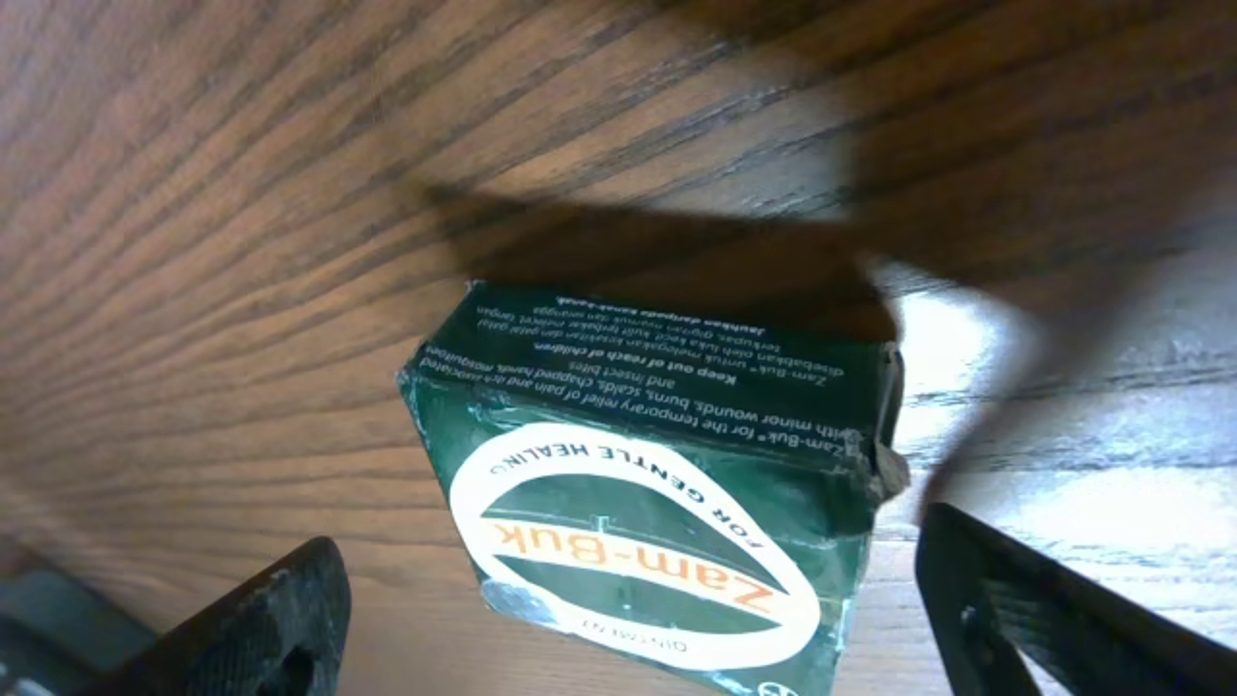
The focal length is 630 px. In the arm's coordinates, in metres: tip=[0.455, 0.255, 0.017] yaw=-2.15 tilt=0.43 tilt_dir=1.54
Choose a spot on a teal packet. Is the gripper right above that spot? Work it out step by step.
Teal packet: pixel (667, 466)
Where the gripper would land: (611, 575)
Gap right in the image ≈ 0.007 m
Gap up in the image ≈ 0.029 m
Image right, in the arm's axes = (cos(yaw), sin(yaw)) = (cos(-2.15), sin(-2.15)) = (-0.547, -0.837)
Image up, in the arm's axes = (-sin(yaw), cos(yaw)) = (0.837, -0.547)
Move = gap right · image right + gap up · image up = 0.007 · (-0.547, -0.837) + 0.029 · (0.837, -0.547) = (0.020, -0.022) m
Target = tip + move = (0.455, 0.255) + (0.020, -0.022) = (0.475, 0.233) m
Length of the move = √(0.020² + (-0.022)²) = 0.030 m
Lined up (within 0.02 m)? 0.030 ≥ 0.02, so no
